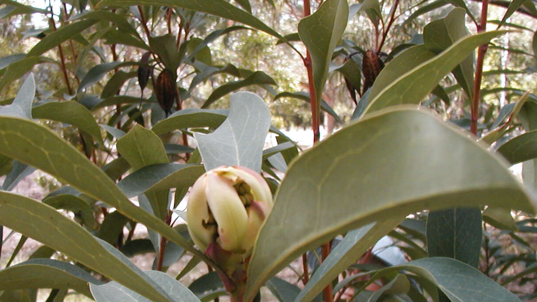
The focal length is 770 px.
Question: Can the hand, opened 80 millimetres, get around the unopened flower @ (228, 212)?
Answer: Yes.

Question: Would you say the dried brown seed pod @ (165, 90) is wider than 40 millimetres?
Answer: No.

Question: How long is the dried brown seed pod @ (165, 90), in mm? No need to be exact.
Answer: About 47 millimetres.

